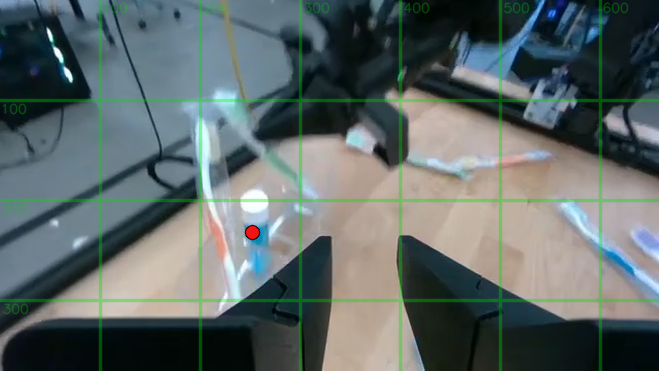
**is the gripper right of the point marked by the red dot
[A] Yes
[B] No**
[A]

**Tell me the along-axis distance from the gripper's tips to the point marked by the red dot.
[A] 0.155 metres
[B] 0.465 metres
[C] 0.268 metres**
[A]

